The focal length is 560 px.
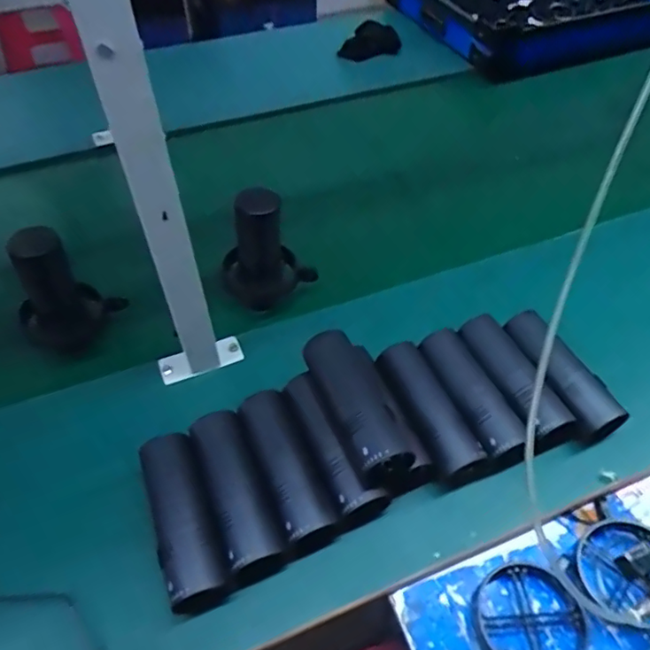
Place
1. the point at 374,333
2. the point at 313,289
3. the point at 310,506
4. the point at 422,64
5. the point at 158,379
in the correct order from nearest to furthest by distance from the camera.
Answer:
1. the point at 310,506
2. the point at 158,379
3. the point at 374,333
4. the point at 313,289
5. the point at 422,64

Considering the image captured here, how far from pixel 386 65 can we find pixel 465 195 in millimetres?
423

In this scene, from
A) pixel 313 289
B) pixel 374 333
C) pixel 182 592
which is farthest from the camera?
pixel 313 289

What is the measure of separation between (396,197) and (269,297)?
0.34m

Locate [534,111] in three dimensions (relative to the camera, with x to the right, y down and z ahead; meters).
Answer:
(0.382, -0.390, 1.022)

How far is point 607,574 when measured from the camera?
0.56m

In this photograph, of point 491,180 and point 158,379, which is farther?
point 491,180

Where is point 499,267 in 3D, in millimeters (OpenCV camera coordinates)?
(251, -82, 809)

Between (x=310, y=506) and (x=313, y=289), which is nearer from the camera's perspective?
(x=310, y=506)

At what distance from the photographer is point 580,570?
1.832 ft

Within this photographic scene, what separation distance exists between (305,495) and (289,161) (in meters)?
0.84

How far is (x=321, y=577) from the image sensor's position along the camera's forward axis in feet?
1.77

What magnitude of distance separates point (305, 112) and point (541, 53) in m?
0.55

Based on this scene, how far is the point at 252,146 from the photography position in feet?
3.79

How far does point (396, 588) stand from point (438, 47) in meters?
1.12

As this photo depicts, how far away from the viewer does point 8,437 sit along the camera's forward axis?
0.62 metres

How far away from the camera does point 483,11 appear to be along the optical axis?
4.551 feet

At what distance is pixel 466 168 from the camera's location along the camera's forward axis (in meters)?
1.04

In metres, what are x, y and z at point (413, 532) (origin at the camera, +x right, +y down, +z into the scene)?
(0.089, 0.210, 0.567)

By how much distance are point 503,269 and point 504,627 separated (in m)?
0.47

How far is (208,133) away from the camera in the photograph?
1.08 m

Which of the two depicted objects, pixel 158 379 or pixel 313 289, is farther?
pixel 313 289

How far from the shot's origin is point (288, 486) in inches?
21.41
